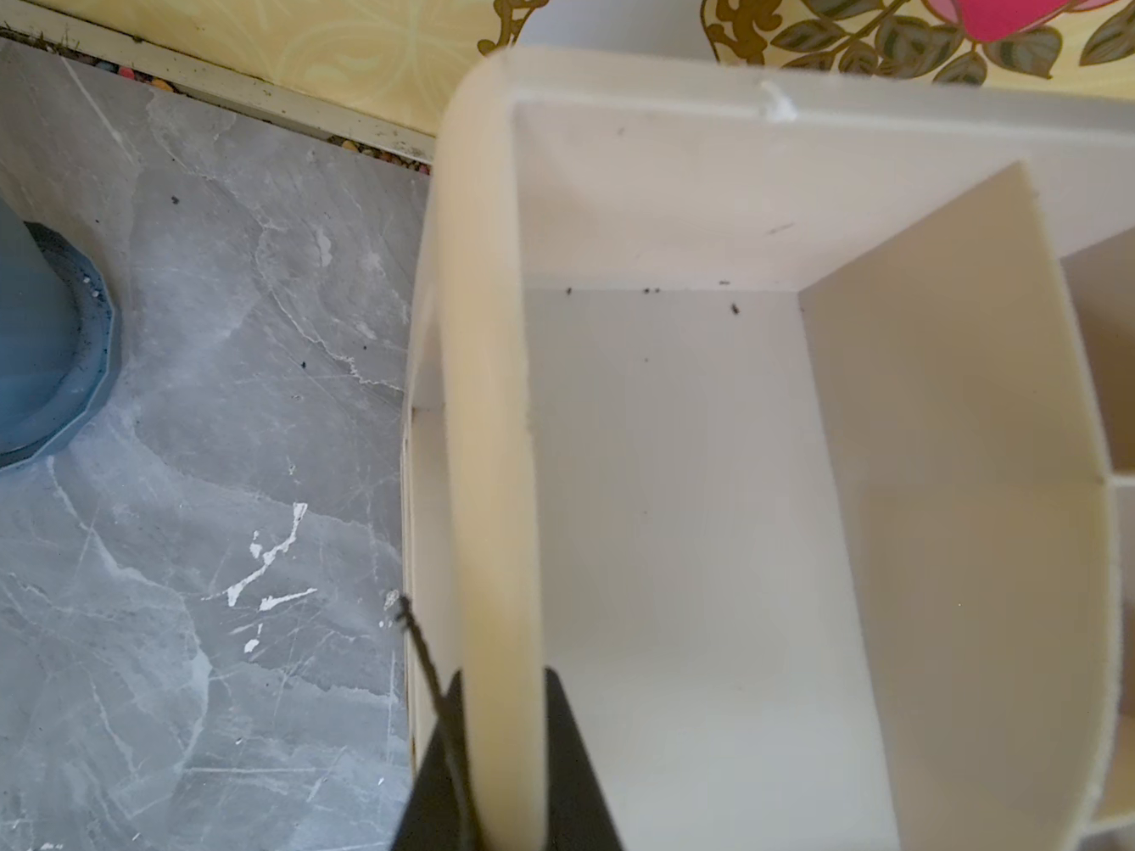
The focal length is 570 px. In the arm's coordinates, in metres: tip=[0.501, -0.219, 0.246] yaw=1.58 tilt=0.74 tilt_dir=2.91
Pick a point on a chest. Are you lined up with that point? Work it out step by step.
Chest: pixel (474, 283)
Spot straight below the gripper: (495, 703)
Gap right in the picture ≈ -0.009 m
Gap up in the picture ≈ 0.056 m
Picture right, in the arm's axes = (cos(yaw), sin(yaw)) = (cos(1.58), sin(1.58)) = (-0.009, 1.000)
Picture up, in the arm's axes = (-sin(yaw), cos(yaw)) = (-1.000, -0.009)
Move = gap right × picture right + gap up × picture up = -0.009 × (-0.009, 1.000) + 0.056 × (-1.000, -0.009) = (-0.056, -0.010) m
New position = tip + move = (0.501, -0.219) + (-0.056, -0.010) = (0.445, -0.229) m
Length of the move = √((-0.056)² + (-0.010)²) = 0.057 m
Lined up (within 0.02 m)? 0.057 ≥ 0.02, so no
